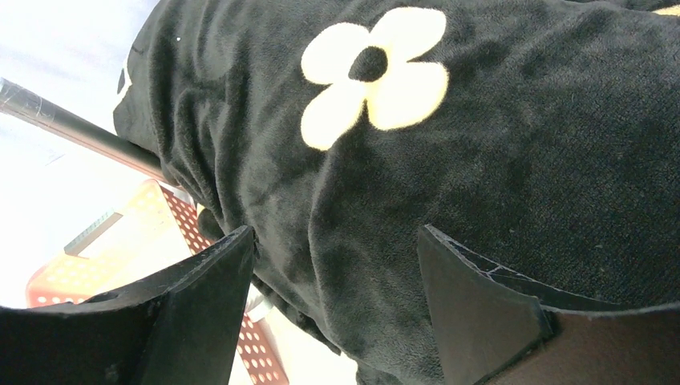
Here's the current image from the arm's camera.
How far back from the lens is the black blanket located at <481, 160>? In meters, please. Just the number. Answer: 0.171
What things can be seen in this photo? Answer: A dark cloth with a flower pattern, a metal pole, an orange-red basket-like object with holes, and two dark gripper fingers.
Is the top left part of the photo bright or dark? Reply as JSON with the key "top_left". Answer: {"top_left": "bright"}
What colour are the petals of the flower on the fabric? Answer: Pale yellow
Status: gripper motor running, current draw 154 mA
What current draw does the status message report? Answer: 154 mA
